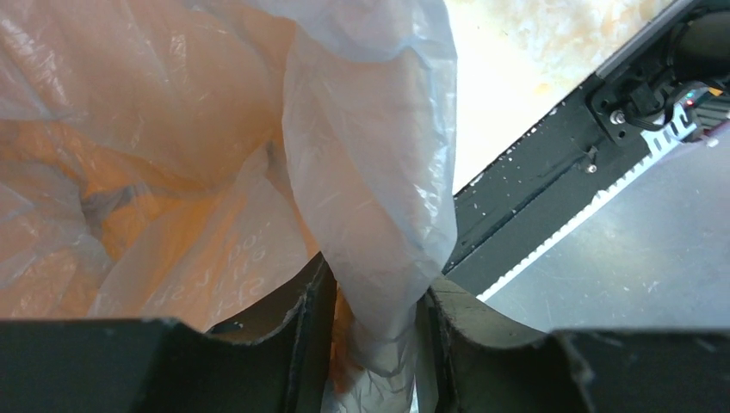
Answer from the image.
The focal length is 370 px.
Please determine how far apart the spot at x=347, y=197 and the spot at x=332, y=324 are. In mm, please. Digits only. 46
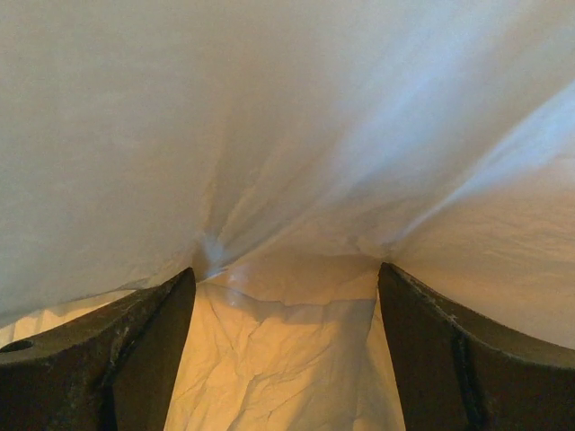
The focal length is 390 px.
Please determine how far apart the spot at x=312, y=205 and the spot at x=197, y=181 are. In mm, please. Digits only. 43
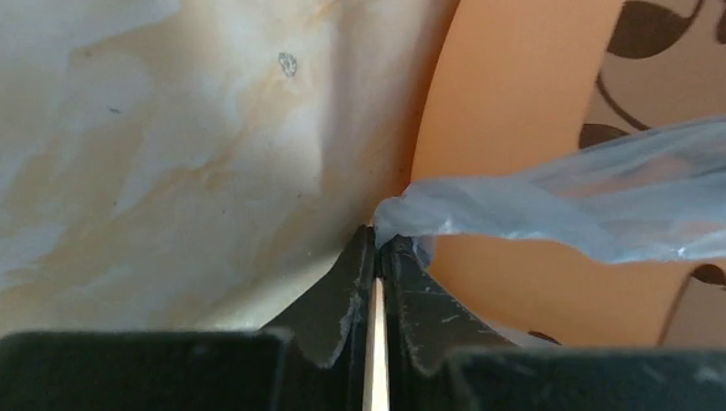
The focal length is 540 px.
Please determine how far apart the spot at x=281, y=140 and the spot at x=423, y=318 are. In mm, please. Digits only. 52
